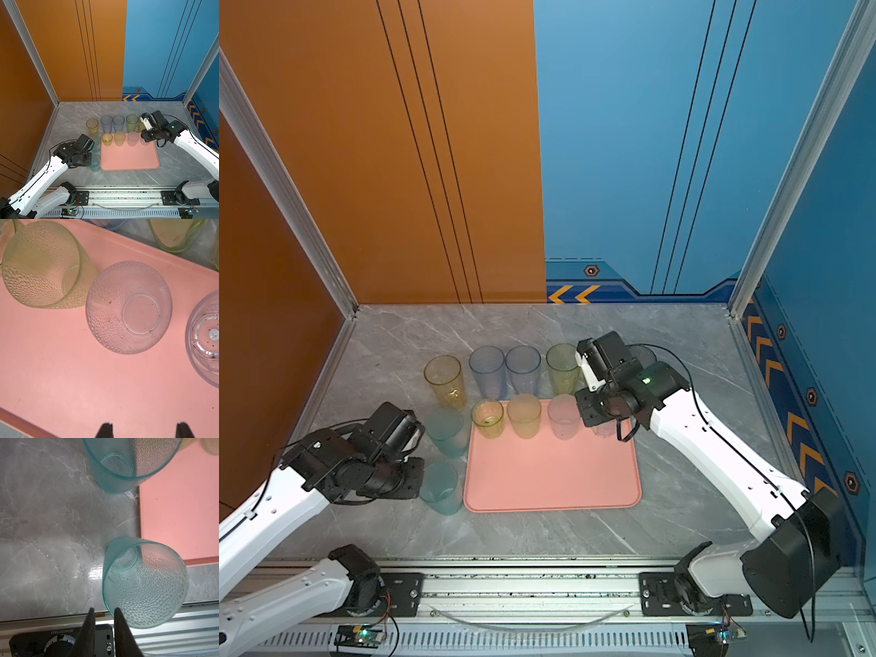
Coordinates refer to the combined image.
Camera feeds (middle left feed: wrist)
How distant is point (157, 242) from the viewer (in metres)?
0.263

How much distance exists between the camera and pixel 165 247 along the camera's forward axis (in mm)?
259

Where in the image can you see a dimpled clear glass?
(128,307)

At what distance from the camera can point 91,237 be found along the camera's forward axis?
0.303 meters

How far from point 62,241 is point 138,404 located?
7.88 inches

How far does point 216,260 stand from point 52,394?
26.7 centimetres

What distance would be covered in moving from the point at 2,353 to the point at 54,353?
0.243 feet

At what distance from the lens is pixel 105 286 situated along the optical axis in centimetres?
19.7

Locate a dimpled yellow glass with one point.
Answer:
(46,264)

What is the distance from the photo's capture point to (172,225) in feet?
0.598

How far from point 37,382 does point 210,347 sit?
0.236 meters

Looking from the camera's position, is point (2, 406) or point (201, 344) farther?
point (2, 406)

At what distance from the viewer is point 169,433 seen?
0.274m

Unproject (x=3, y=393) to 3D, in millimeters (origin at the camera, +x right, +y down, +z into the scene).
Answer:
(-140, 82, 336)

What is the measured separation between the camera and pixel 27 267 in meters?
0.218

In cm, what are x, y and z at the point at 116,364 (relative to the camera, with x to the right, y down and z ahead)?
(1.1, 4.3, 29.3)

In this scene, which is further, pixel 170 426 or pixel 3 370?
pixel 3 370

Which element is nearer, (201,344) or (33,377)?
(201,344)

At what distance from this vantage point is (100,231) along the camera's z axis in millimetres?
294
